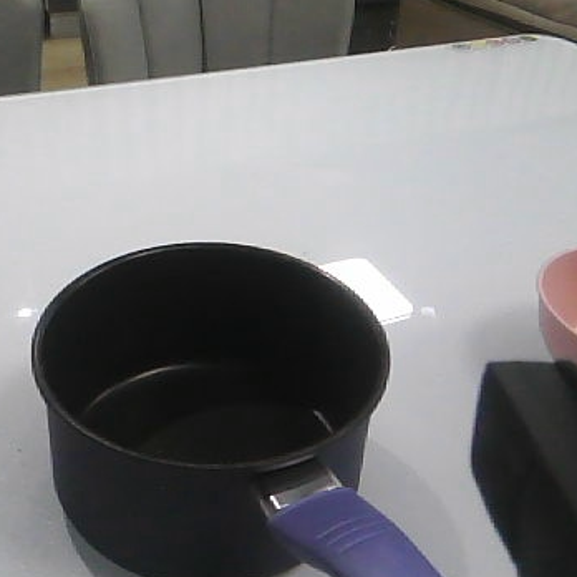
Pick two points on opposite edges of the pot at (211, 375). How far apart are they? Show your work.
Physical size ≈ 14.1 cm
Opposite edges: (80, 532), (367, 430)
Size in the image = √((367 - 80)² + (532 - 430)²) = 305 px
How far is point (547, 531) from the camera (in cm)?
8.5
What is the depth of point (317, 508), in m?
0.308
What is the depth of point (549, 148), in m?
0.786
